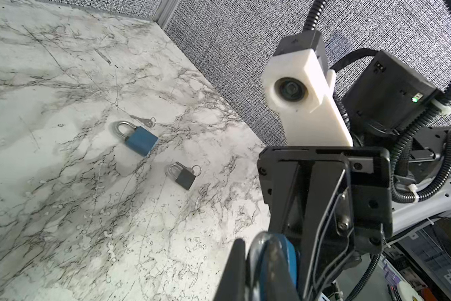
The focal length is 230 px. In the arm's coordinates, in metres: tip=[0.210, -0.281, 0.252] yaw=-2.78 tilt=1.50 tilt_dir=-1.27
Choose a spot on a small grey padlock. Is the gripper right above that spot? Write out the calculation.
Small grey padlock: pixel (183, 174)
Going straight down, the gripper lands: below the image
Offset right in the image: about 0.034 m
Offset up in the image: about 0.254 m
Image right, in the arm's axes = (cos(yaw), sin(yaw)) = (cos(-2.78), sin(-2.78)) = (-0.935, -0.354)
Image up, in the arm's axes = (-sin(yaw), cos(yaw)) = (0.354, -0.935)
Move = offset right * image right + offset up * image up = 0.034 * (-0.935, -0.354) + 0.254 * (0.354, -0.935) = (0.058, -0.250) m
Goal = tip + move = (0.210, -0.281) + (0.058, -0.250) = (0.268, -0.531) m
Length of the move = sqrt(0.058^2 + (-0.250)^2) = 0.257 m
Lined up (within 0.02 m)? 0.257 >= 0.02, so no
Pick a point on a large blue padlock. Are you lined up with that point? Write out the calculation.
Large blue padlock: pixel (140, 141)
Going straight down, the gripper lands: below the image
Offset right in the image: about -0.057 m
Offset up in the image: about 0.264 m
Image right, in the arm's axes = (cos(yaw), sin(yaw)) = (cos(-2.78), sin(-2.78)) = (-0.935, -0.354)
Image up, in the arm's axes = (-sin(yaw), cos(yaw)) = (0.354, -0.935)
Move = offset right * image right + offset up * image up = -0.057 * (-0.935, -0.354) + 0.264 * (0.354, -0.935) = (0.147, -0.227) m
Goal = tip + move = (0.210, -0.281) + (0.147, -0.227) = (0.357, -0.508) m
Length of the move = sqrt(0.147^2 + (-0.227)^2) = 0.270 m
Lined up (within 0.02 m)? 0.270 >= 0.02, so no
